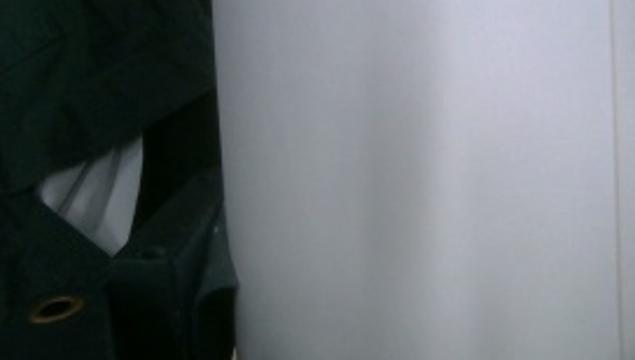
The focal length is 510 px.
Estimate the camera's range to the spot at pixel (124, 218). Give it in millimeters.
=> 271 millimeters
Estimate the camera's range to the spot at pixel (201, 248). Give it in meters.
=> 0.075 meters
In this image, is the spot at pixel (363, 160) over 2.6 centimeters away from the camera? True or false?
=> true
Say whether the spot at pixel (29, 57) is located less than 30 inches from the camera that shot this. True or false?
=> true
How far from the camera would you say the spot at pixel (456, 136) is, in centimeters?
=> 5.9 centimeters
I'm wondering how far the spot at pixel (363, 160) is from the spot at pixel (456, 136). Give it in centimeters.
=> 1.2 centimeters
